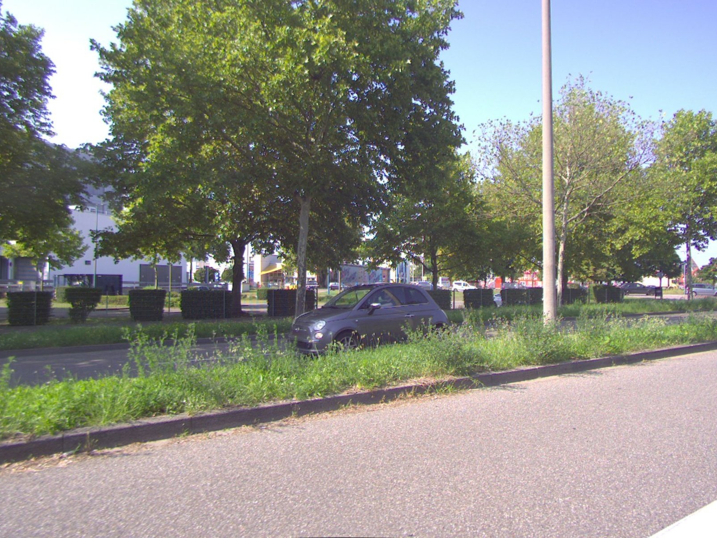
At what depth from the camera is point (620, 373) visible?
7073mm

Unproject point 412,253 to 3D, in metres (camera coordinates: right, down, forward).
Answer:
(4.16, -1.19, 34.45)

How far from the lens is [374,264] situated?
3162 centimetres

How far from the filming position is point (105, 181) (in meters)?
20.9

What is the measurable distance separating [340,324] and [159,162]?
26.8ft

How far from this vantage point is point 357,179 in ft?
64.9

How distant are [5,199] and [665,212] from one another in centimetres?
3696

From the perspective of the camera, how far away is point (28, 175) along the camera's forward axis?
59.7 ft

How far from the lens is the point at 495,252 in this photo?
36.9 metres

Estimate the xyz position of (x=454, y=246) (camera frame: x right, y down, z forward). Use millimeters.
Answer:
(6966, -1552, 32213)

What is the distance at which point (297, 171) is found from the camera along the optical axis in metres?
14.8

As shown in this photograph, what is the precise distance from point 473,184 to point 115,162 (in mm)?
19473

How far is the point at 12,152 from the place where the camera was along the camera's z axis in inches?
734

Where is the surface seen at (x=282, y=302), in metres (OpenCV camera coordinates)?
(-4.02, 1.70, 23.09)

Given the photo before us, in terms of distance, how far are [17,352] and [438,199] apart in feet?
77.4

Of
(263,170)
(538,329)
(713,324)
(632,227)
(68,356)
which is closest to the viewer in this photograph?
(538,329)

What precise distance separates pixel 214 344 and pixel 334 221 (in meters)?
13.0

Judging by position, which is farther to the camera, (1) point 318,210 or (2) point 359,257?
(2) point 359,257

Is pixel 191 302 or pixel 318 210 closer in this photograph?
pixel 191 302

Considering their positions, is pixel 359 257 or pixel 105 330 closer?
pixel 105 330

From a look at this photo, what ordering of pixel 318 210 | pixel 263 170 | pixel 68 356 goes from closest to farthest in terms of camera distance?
pixel 68 356
pixel 263 170
pixel 318 210

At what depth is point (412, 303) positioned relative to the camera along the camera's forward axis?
9.27 metres

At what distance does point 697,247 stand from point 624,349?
3322 centimetres
